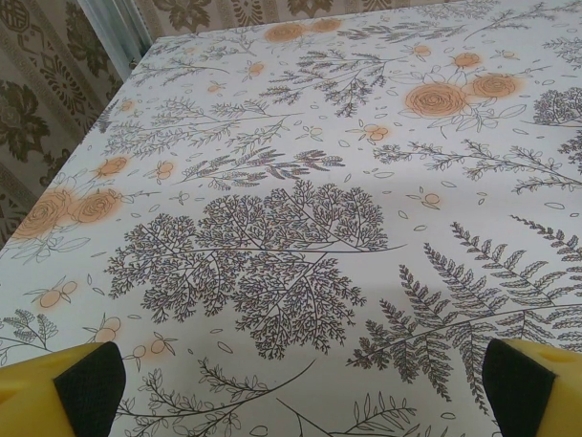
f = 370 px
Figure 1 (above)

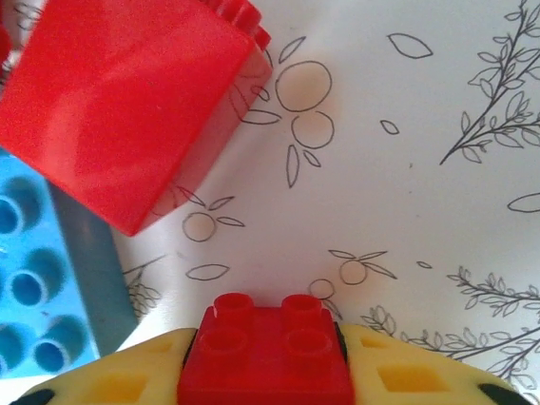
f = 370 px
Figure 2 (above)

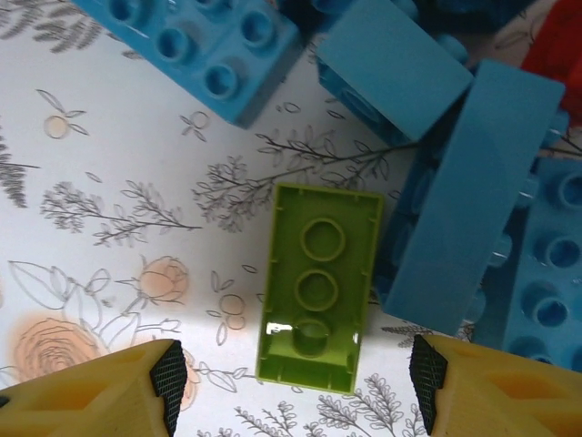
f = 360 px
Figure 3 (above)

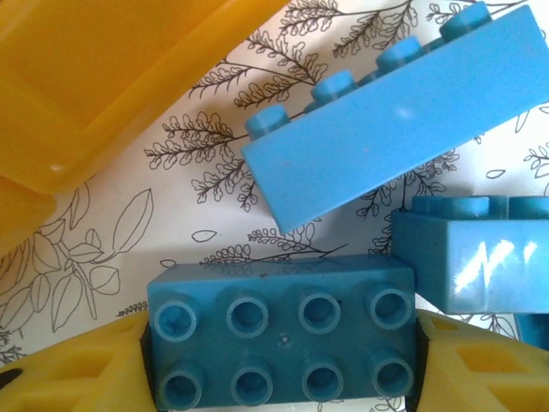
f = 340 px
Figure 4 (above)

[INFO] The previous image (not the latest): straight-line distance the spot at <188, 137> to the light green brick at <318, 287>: 7 centimetres
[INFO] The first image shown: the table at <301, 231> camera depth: 20 centimetres
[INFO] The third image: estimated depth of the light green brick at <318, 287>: 11 centimetres
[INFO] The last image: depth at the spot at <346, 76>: 7 centimetres
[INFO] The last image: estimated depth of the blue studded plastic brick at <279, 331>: 8 centimetres
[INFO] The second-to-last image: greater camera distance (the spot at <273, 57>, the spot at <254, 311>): The spot at <254, 311>
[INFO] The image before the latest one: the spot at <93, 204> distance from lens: 13 centimetres
